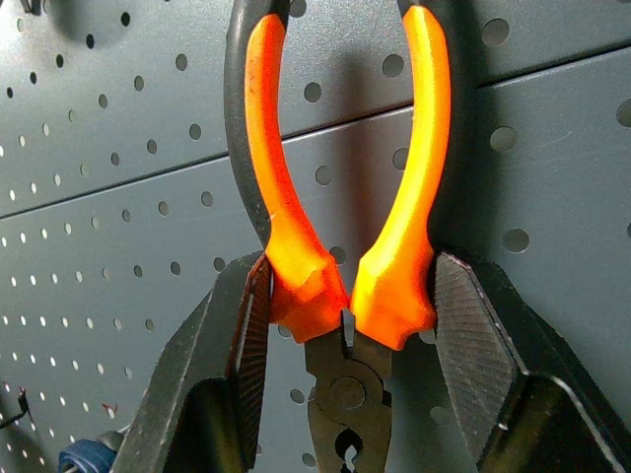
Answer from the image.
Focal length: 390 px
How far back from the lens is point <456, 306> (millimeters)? 79 millimeters or so.
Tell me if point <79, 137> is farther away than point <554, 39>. Yep.
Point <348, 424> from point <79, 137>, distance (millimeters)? It's about 169 millimeters.
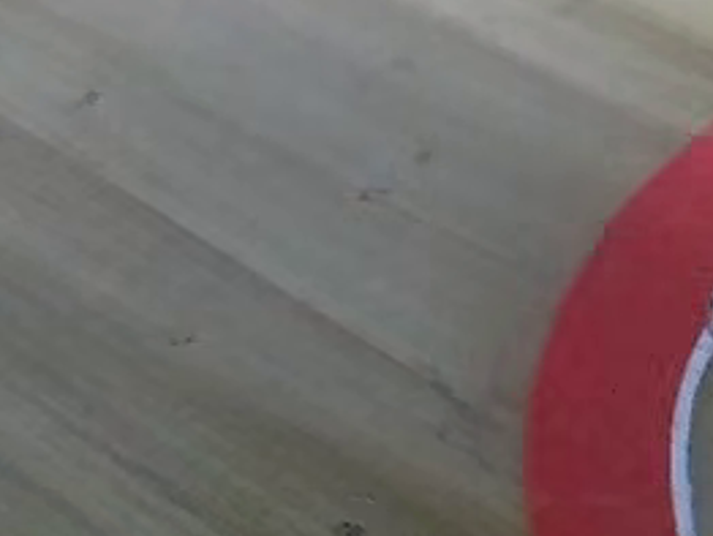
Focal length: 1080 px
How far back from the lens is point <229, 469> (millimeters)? 153 millimeters or so.
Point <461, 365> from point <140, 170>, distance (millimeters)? It's about 56 millimeters.
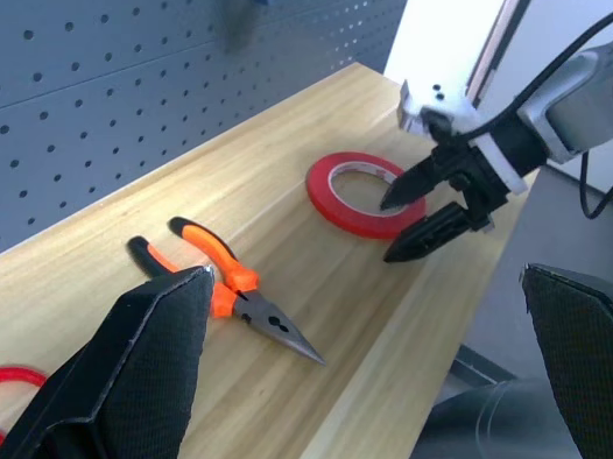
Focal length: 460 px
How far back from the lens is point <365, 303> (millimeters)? 345 millimeters or so.
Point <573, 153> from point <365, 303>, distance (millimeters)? It's about 188 millimeters.
